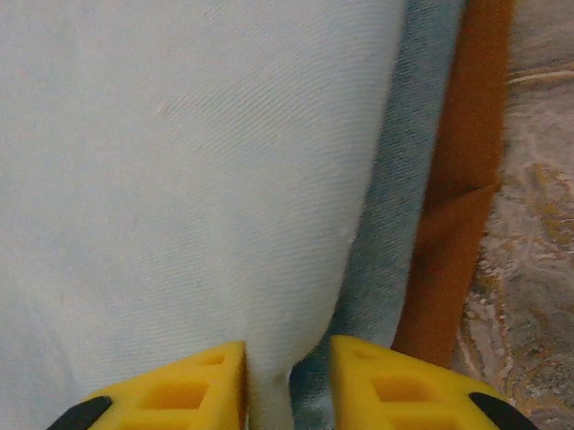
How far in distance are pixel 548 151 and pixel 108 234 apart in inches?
6.64

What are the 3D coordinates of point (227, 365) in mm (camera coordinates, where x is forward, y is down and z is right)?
(76, 31, -12)

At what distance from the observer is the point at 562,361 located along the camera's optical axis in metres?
0.128

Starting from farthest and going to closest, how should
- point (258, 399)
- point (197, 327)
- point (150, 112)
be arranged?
1. point (150, 112)
2. point (197, 327)
3. point (258, 399)

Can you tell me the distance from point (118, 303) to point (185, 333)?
37 millimetres

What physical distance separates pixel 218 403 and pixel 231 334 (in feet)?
0.142

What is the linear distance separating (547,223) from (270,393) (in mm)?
115

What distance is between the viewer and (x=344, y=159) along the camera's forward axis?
93mm

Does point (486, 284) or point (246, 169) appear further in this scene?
point (486, 284)

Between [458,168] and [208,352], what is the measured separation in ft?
0.340

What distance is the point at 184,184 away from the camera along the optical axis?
12.4 centimetres

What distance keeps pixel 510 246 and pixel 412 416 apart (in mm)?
106

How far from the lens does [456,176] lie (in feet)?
0.429

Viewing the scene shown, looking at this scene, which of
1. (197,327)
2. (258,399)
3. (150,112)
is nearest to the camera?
(258,399)

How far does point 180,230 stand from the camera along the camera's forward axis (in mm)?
125

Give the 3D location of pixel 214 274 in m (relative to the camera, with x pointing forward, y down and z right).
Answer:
(0.114, 0.018, -0.022)

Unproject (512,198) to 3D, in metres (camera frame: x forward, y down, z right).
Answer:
(0.139, -0.006, 0.086)

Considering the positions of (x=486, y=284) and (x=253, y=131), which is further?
(x=486, y=284)

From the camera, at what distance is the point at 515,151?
0.458 ft

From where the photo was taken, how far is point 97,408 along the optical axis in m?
0.061

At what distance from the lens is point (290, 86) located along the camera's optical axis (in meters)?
0.098

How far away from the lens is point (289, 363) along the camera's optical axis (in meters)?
0.092

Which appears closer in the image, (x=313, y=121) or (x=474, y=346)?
(x=313, y=121)
